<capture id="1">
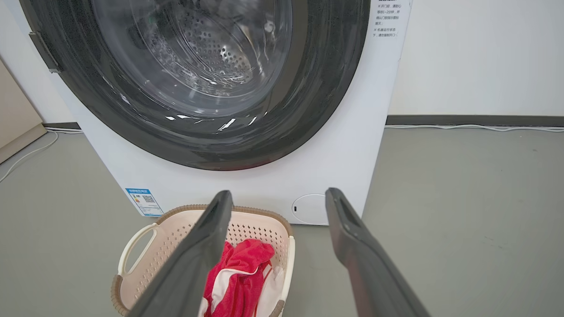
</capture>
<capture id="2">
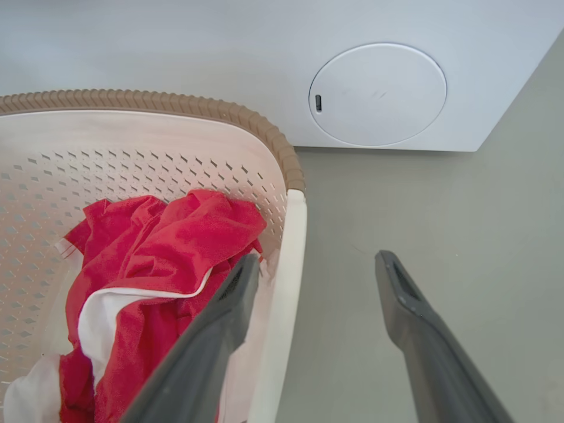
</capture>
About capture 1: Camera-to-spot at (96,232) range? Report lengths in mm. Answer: 626 mm.
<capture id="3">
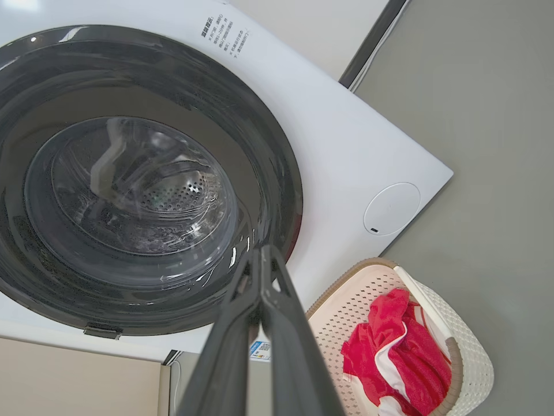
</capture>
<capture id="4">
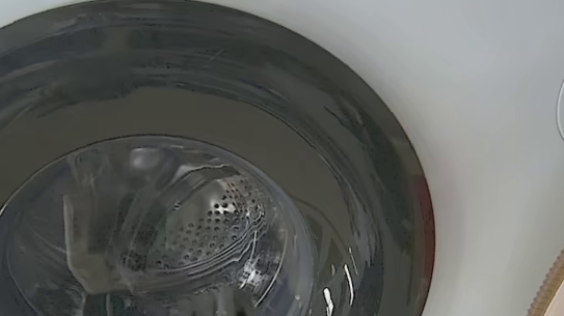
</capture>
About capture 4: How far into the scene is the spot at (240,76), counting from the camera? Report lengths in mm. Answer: 352 mm.
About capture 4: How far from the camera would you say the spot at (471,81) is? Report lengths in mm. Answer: 408 mm.
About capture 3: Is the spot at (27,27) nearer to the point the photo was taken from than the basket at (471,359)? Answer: Yes.
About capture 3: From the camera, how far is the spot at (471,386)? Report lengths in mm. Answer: 310 mm.
